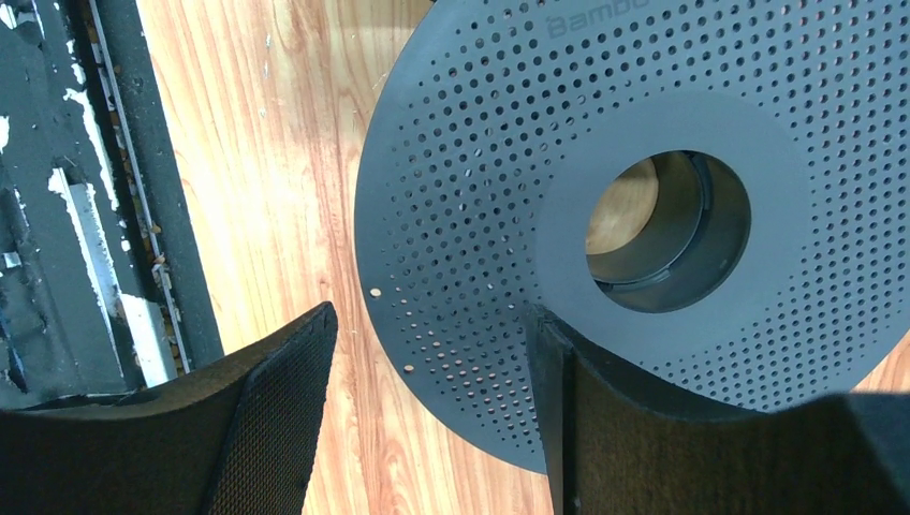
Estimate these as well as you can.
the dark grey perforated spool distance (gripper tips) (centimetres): 8
